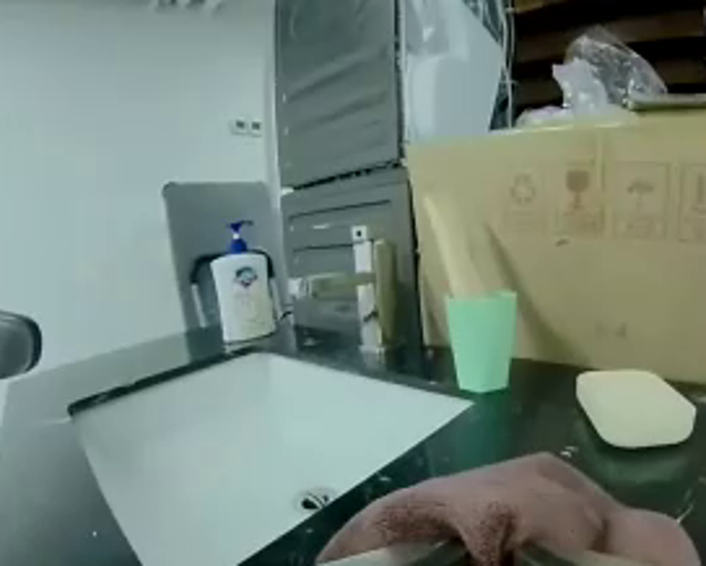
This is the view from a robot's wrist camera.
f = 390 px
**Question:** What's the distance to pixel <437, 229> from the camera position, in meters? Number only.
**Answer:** 0.390

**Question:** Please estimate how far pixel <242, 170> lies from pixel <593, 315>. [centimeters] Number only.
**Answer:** 267.7

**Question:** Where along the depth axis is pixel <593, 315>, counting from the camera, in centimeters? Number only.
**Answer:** 35.1

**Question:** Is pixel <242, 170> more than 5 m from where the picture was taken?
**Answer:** no

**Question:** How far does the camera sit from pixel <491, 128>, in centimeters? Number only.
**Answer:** 99.8

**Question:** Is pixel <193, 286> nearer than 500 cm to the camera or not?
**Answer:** yes

